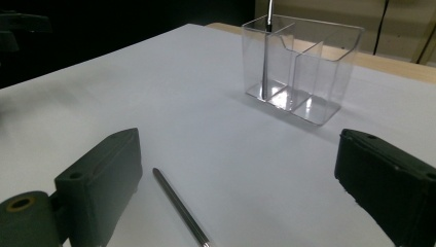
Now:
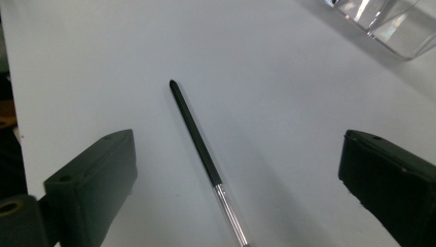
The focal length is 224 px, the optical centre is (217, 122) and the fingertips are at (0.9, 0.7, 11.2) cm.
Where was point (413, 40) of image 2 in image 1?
[319, 113]
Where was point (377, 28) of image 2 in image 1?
[296, 109]
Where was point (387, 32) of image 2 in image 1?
[303, 111]
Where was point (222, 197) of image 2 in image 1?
out of view
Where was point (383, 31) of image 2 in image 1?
[300, 111]
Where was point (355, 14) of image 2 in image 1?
[280, 104]
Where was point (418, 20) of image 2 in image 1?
[315, 101]
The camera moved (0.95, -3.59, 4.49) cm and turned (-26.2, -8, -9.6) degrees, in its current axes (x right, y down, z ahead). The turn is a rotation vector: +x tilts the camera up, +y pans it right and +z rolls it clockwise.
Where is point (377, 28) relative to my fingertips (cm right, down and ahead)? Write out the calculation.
In image 1: (296, 109)
Lens distortion: small, but there's too little parallax to triangulate reliably
Depth by eye: about 19.2 cm
Right of the camera: about 13.9 cm
Down from the camera: about -8.2 cm
From the fingertips = (right, down, depth) - fingertips = (13.9, -8.2, 19.2) - (0.9, 0.7, 11.2) = (13.0, -8.9, 8.0) cm
Would closing now pinch that exact spot? no
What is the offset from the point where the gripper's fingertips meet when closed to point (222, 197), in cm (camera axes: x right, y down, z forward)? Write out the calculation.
In image 1: out of view, so can't triangulate
Depth by eye: about 15.6 cm
Right of the camera = (x - centre x) * depth / focal length = (222 - 217) * 15.6 / 224 = 0.3 cm
Down from the camera = (y - centre y) * depth / focal length = (197 - 122) * 15.6 / 224 = 5.2 cm
From the fingertips = (right, down, depth) - fingertips = (0.3, 5.2, 15.6) - (0.9, 0.7, 11.2) = (-0.6, 4.5, 4.4) cm
Would closing now pinch that exact spot? no
